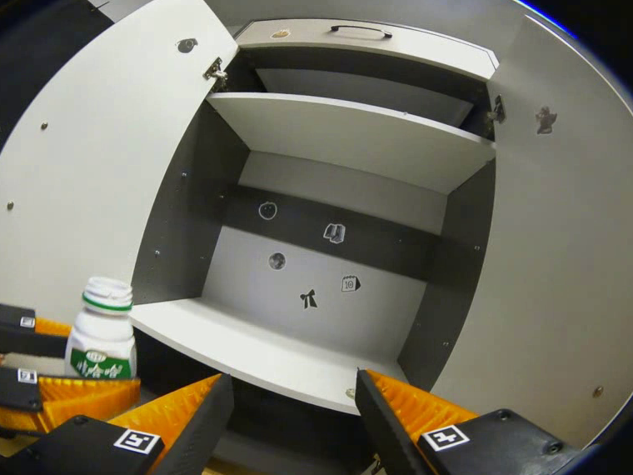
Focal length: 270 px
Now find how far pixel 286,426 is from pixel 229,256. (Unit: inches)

roughly 17.9 inches

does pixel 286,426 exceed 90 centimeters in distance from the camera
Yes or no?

no

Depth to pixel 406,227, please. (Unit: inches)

roughly 21.6 inches

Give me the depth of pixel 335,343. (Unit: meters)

roughly 0.529 meters

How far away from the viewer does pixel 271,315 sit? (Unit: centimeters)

roughly 55.3 centimeters

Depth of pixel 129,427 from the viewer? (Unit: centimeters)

roughly 5.9 centimeters

